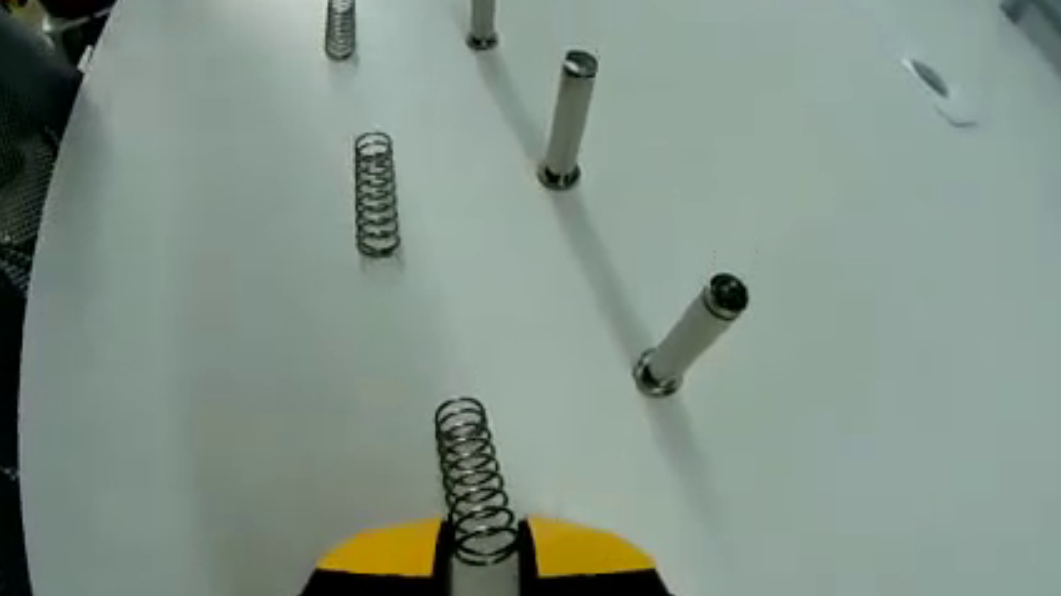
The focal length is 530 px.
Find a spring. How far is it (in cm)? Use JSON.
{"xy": [484, 522], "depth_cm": 14.2}
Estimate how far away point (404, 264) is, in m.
0.186
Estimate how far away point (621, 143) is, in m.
0.219
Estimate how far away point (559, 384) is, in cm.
16.5
